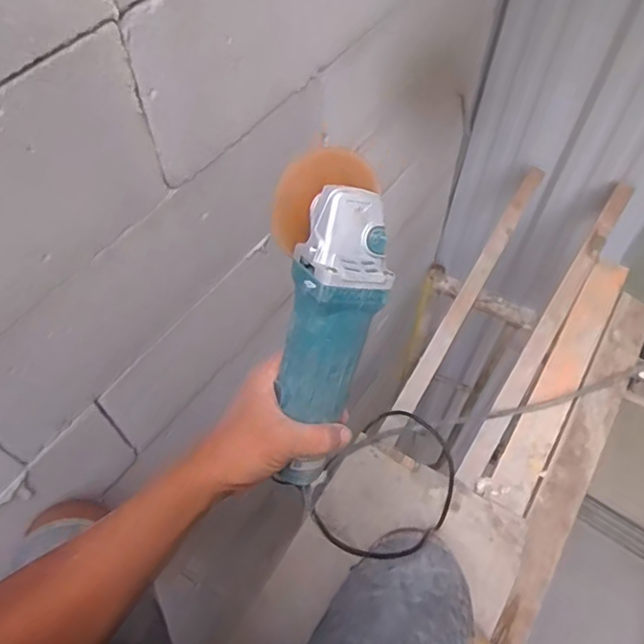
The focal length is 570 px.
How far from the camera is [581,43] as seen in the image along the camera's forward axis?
1.185 meters

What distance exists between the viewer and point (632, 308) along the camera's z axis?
44.51 inches

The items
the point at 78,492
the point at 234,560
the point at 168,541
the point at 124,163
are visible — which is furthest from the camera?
the point at 234,560

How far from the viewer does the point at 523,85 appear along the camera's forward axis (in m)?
1.316

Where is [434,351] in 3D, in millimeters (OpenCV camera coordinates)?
(214, 55, 1085)

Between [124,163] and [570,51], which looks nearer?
[124,163]

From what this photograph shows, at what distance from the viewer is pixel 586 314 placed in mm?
1122

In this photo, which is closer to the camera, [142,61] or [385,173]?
[142,61]

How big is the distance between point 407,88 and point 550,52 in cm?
40.2

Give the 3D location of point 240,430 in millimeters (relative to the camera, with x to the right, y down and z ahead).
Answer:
(-66, 87, 458)

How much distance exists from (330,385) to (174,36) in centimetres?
36.1

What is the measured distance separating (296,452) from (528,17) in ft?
3.776

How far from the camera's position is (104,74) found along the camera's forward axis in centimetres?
49.4

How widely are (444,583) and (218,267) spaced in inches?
20.26

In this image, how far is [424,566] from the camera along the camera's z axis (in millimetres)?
721

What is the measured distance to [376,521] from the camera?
0.912m

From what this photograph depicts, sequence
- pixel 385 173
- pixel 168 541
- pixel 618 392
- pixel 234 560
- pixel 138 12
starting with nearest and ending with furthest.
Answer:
pixel 168 541 < pixel 138 12 < pixel 618 392 < pixel 385 173 < pixel 234 560

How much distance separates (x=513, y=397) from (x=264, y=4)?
0.747 meters

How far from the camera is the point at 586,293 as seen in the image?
3.749 feet

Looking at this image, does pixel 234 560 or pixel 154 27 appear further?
pixel 234 560

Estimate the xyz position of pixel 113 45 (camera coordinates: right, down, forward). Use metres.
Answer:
(-0.177, -0.235, 0.487)

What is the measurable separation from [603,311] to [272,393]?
896 mm

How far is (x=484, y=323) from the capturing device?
2006 millimetres
